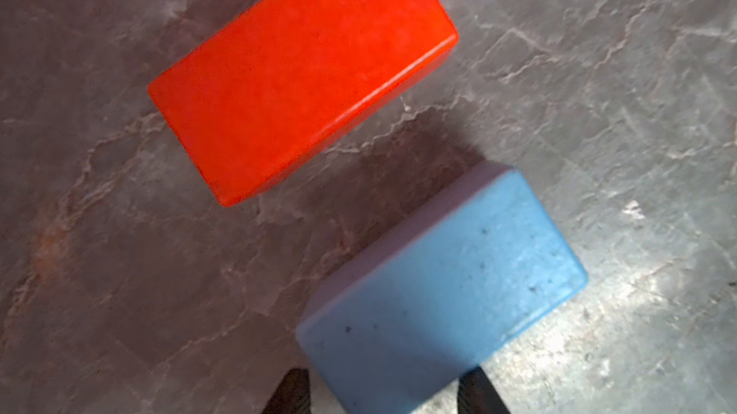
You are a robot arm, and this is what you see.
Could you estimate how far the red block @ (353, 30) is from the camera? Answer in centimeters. It's 8.3 cm away.
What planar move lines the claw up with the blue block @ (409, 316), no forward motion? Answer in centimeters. Just 0.5 cm right and 2.2 cm up.
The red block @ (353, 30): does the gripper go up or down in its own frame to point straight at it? You'd move up.
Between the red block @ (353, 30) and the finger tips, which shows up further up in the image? In the image, the red block @ (353, 30) appears further up.
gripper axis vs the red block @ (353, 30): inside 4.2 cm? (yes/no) No
